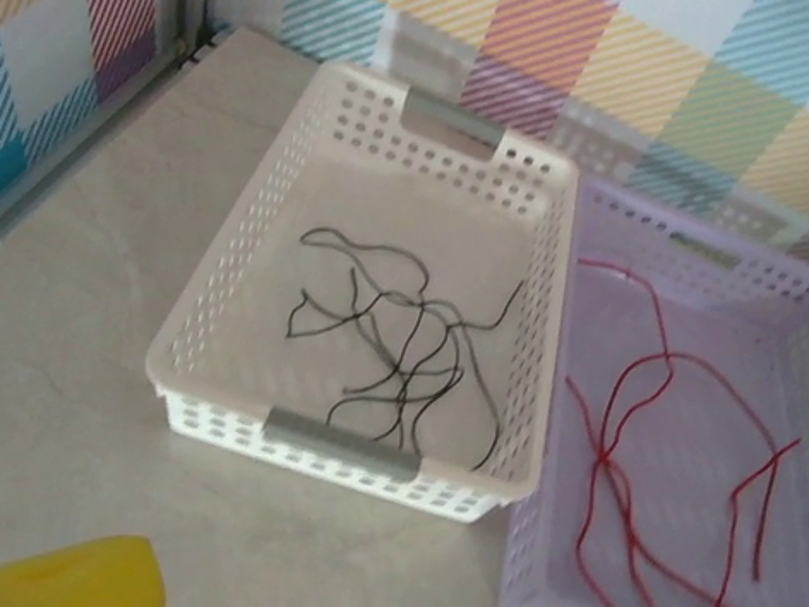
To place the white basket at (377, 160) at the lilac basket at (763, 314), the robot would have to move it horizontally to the right in the image.
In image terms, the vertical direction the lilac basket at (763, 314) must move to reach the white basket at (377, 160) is up.
